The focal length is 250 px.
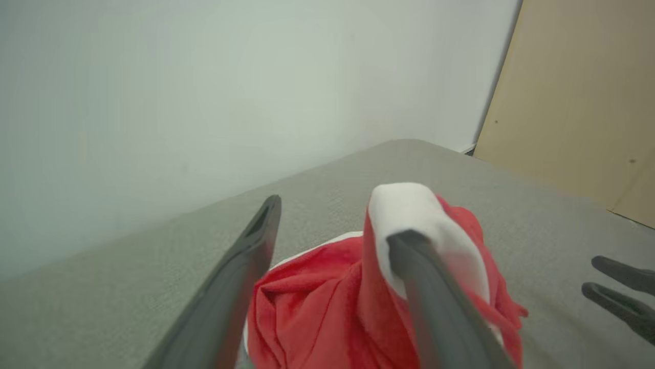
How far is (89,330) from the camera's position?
0.562ft

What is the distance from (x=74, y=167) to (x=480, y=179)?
0.653 metres

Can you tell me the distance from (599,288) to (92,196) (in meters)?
0.613

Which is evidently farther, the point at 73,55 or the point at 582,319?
the point at 73,55

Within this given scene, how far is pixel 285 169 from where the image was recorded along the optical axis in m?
0.611

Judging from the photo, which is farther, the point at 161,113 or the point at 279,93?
the point at 279,93

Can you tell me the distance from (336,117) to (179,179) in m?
0.390

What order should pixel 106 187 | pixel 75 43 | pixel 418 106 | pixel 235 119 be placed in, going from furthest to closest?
pixel 418 106, pixel 235 119, pixel 106 187, pixel 75 43

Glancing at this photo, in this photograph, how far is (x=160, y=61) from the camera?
378 millimetres

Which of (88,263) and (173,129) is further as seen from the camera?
(173,129)

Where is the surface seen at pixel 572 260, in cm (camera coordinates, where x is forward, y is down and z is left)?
(28.1, 7.4, -28.9)

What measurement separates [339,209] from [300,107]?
0.339 m

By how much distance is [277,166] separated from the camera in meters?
0.594

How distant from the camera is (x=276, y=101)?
52.5 cm

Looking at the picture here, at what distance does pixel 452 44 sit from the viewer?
811mm

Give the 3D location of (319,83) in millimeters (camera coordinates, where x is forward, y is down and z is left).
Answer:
(570, -260, 19)

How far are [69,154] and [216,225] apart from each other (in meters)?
0.283

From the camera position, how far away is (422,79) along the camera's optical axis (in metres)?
0.798

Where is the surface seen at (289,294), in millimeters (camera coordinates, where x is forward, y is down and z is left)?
(204, 80, 31)

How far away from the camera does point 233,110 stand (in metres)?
0.478

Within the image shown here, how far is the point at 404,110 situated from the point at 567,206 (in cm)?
53.1

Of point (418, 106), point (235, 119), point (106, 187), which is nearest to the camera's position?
point (106, 187)

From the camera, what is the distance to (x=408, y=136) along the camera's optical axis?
87.8 centimetres
